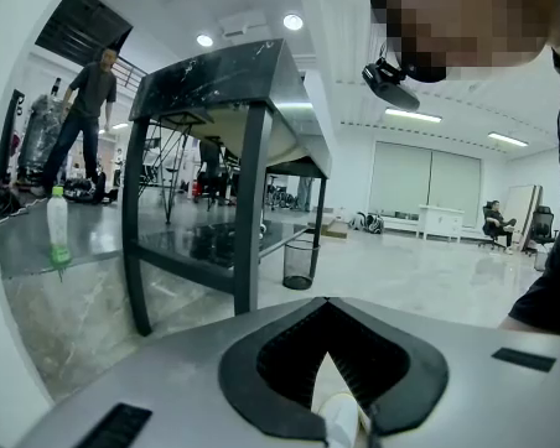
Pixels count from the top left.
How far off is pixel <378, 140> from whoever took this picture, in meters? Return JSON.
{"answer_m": 4.333}
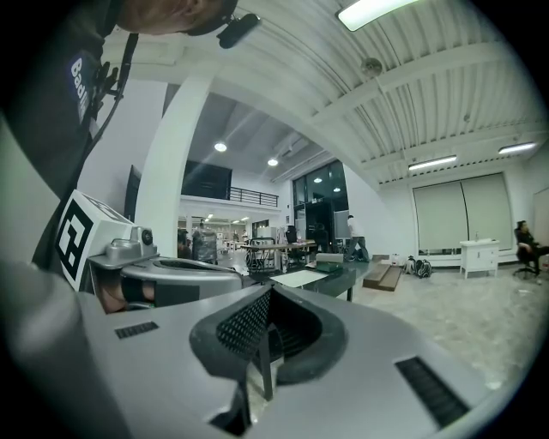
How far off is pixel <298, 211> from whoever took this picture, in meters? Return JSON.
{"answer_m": 7.102}
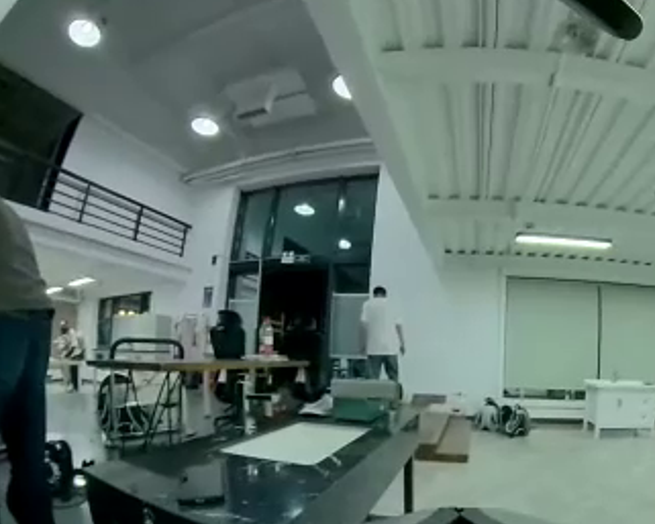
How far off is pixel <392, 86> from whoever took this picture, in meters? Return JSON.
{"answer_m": 2.030}
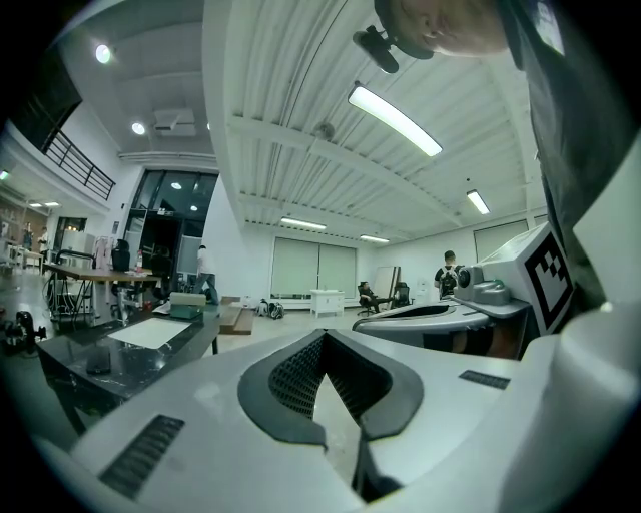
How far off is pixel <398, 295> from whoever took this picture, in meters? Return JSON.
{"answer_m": 4.739}
